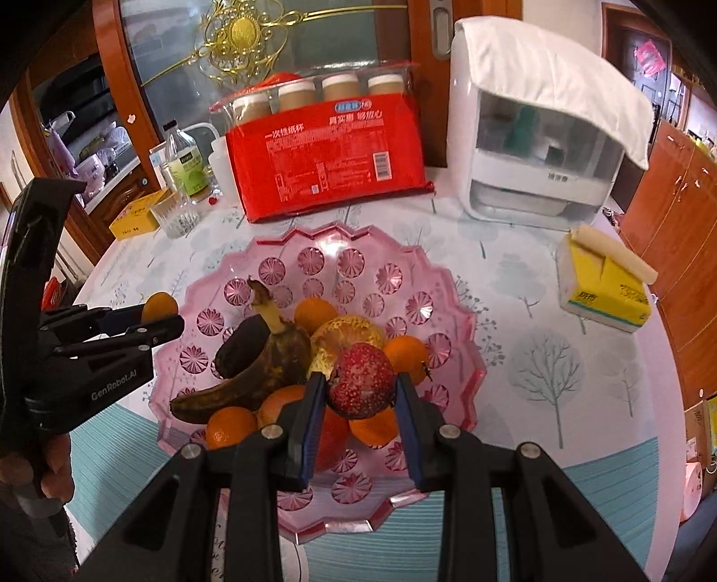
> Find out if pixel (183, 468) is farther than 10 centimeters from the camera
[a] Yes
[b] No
b
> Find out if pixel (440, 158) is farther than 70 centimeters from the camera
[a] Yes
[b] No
b
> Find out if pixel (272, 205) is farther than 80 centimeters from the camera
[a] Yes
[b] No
b
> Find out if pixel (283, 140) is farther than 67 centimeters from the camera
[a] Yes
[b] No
b
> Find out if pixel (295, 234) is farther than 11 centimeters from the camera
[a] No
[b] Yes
b
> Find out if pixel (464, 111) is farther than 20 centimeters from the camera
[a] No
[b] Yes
b
